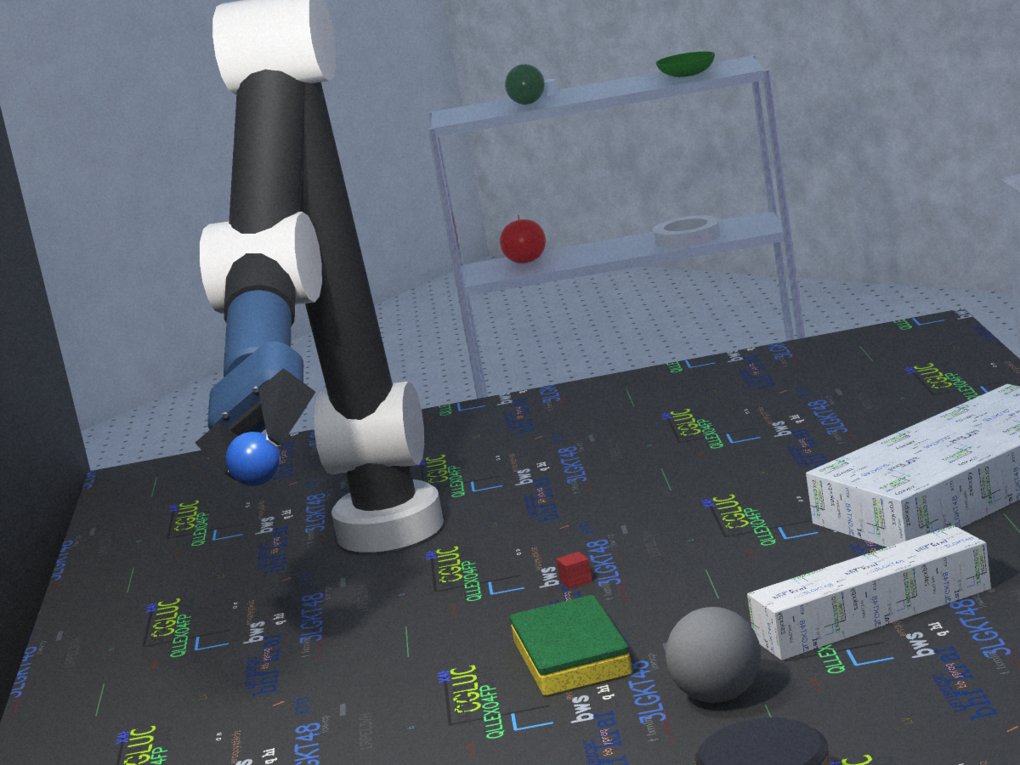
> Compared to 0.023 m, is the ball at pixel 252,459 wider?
yes
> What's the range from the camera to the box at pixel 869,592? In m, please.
1.52 m
